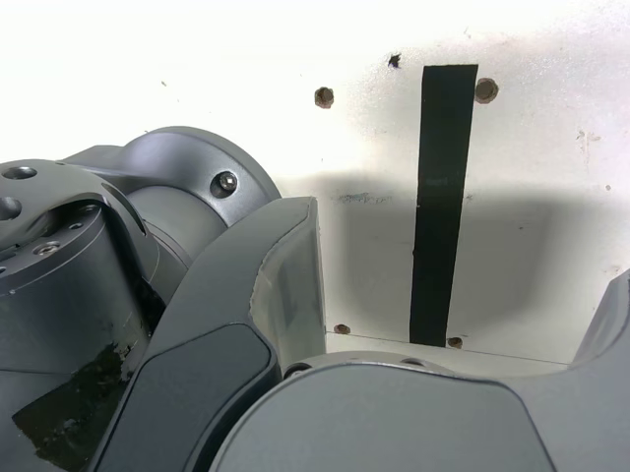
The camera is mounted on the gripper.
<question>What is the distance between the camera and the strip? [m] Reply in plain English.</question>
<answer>I'd say 0.175 meters.</answer>
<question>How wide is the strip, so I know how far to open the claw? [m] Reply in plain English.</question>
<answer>0.020 meters wide.</answer>
